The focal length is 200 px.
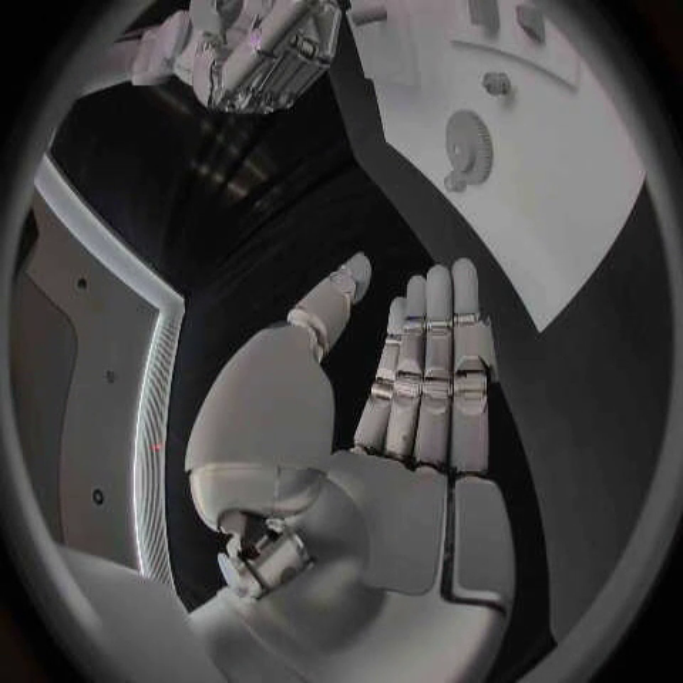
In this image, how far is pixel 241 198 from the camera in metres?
1.165

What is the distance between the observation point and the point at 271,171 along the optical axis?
1.092 metres

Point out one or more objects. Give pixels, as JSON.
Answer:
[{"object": "small gear", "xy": [466, 143]}]

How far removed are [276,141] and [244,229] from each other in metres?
0.649

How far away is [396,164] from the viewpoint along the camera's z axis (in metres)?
0.349

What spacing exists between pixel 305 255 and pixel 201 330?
3.275 ft

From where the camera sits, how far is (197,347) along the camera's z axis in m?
1.235

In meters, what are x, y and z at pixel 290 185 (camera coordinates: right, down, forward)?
(-0.396, -0.937, 1.218)

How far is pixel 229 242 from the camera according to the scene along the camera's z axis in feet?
4.598

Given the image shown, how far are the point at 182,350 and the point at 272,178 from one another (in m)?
1.374

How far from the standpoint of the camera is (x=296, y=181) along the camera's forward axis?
1203 mm

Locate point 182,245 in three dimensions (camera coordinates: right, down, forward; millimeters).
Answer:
(-1382, -662, 1215)

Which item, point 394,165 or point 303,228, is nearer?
point 394,165

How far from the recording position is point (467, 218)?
195 millimetres

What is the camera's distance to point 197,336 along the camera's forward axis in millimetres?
1286

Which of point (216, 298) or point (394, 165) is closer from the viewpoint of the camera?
point (394, 165)

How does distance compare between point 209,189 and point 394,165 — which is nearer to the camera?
point 394,165

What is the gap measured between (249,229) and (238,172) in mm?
420
